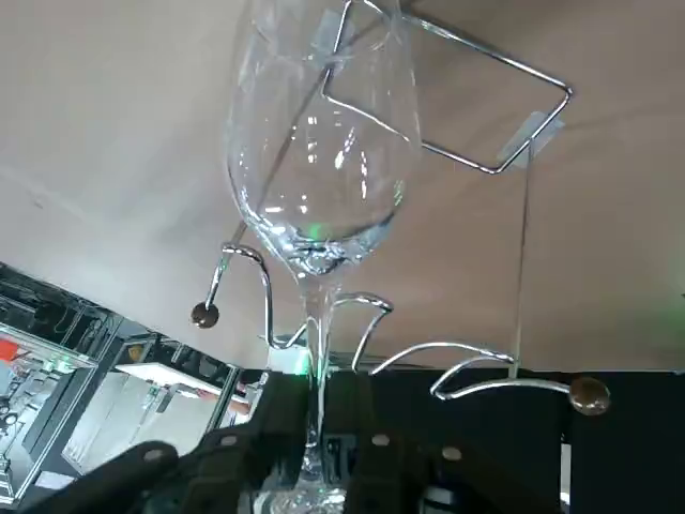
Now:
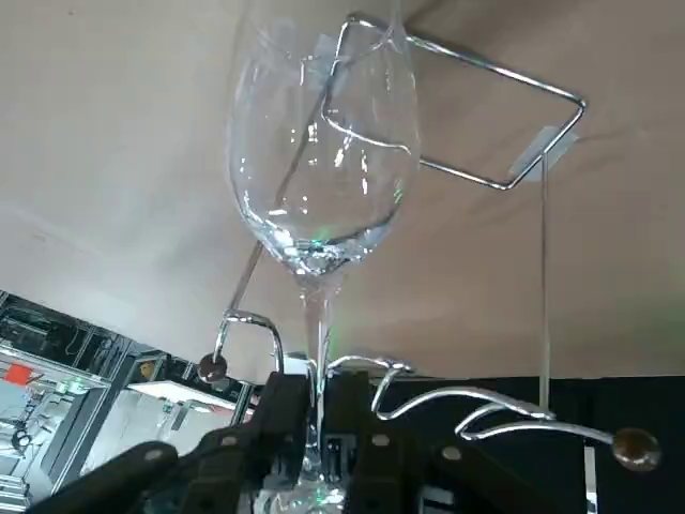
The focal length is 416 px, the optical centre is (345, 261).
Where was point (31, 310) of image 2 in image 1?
[21, 286]
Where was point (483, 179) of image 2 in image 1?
[474, 162]
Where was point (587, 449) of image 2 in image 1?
[564, 445]
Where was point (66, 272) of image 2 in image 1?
[62, 242]
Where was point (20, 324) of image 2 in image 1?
[9, 301]
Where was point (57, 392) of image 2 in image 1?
[43, 370]
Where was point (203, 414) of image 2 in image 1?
[190, 399]
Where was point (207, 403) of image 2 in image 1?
[193, 387]
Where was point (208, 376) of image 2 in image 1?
[200, 322]
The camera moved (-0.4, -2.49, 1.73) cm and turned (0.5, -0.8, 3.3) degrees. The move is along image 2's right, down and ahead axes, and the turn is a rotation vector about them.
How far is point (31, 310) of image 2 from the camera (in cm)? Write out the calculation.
Match in image 1: (21, 286)
Lens distortion: small
With the camera's turn undone = (21, 286) rotated by (-0.5, 0.8, -3.3) degrees = (32, 308)
Disparity in y = 308 - 310 = -2 px, too small to triangulate
Depth by eye ≈ 471.9 cm
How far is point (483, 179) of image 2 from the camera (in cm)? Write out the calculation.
Match in image 1: (474, 162)
Lens distortion: small
With the camera's turn undone = (474, 162) rotated by (-0.5, 0.8, -3.3) degrees = (474, 158)
Disparity in y = 158 - 179 = -21 px
Pixels from centre = 158 - 261 = -103 px
Depth = (focal length * move down - pixels from centre * move ahead) / disparity = (416 * (-2.49) - (-103) * 1.73) / (-21) = (-1035.84 - (-178.19)) / (-21) = -857.65 / (-21) = 40.8 cm
